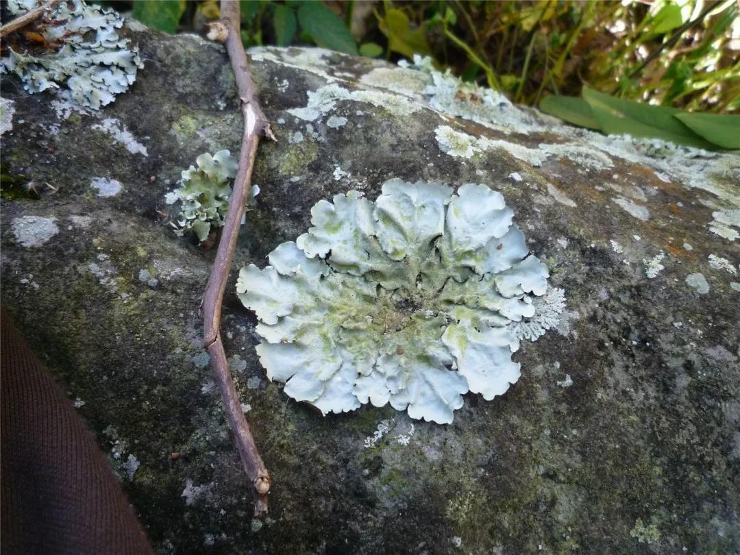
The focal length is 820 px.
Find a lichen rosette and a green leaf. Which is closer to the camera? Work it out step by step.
Lichen rosette: pixel (397, 301), depth ≈ 28.5 cm
Green leaf: pixel (639, 119), depth ≈ 39.4 cm
Compare the depths: 28.5 < 39.4
Closer to the camera: lichen rosette
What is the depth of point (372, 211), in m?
0.290
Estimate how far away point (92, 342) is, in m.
0.269
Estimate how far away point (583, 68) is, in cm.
48.2
